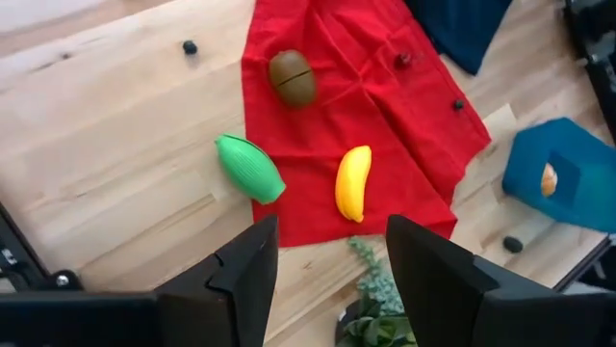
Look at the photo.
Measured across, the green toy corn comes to 5 centimetres.
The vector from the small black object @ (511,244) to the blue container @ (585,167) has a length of 21 centimetres.
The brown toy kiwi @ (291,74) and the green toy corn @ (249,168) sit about 11 centimetres from each other.
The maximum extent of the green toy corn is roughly 9 centimetres.
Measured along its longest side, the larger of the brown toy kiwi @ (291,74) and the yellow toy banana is the yellow toy banana.
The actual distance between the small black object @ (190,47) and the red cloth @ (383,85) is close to 25 centimetres.
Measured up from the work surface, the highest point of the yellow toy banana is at 3 centimetres.
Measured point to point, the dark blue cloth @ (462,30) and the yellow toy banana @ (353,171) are 30 centimetres apart.
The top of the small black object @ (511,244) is 2 centimetres above the work surface.
